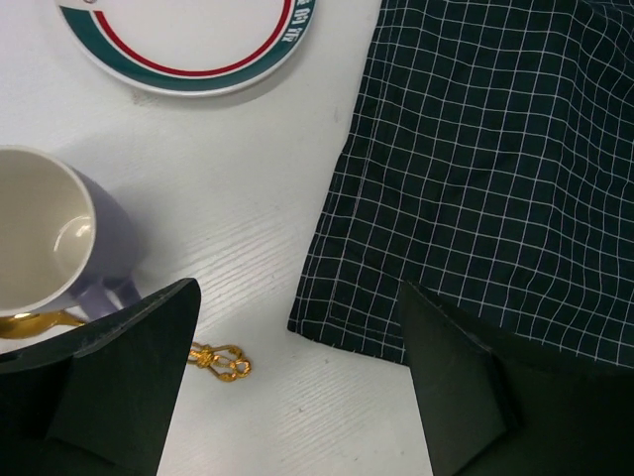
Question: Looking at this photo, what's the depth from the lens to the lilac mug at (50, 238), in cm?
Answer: About 27.2 cm.

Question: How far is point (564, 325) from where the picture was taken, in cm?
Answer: The camera is 29.7 cm from point (564, 325).

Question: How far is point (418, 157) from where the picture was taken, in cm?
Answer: Estimated at 31.4 cm.

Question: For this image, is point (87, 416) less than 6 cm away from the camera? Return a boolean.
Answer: False

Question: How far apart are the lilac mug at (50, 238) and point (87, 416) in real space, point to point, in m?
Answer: I'd say 0.243 m.

